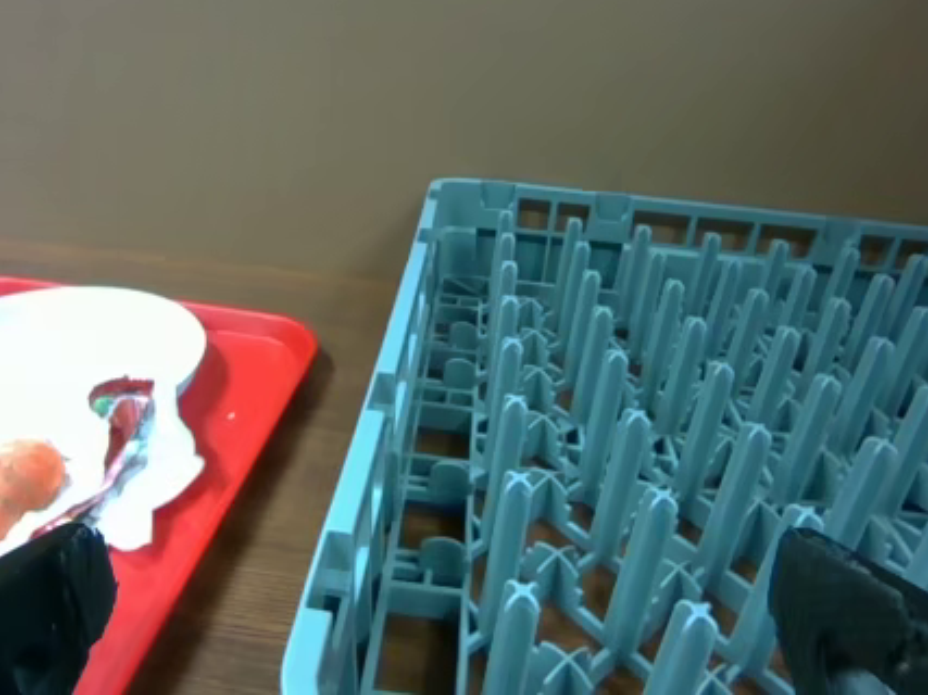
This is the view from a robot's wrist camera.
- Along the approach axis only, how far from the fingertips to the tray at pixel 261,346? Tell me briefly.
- Roughly 0.373m.
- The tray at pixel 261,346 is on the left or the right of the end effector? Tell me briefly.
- Pretty sure it's left.
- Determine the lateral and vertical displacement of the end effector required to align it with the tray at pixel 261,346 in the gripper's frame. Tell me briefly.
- Move 0.127m to the left and 0.167m down.
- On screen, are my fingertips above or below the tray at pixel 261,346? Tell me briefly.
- The fingertips appear below the tray at pixel 261,346 in the photo.
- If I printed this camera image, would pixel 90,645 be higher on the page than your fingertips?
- No.
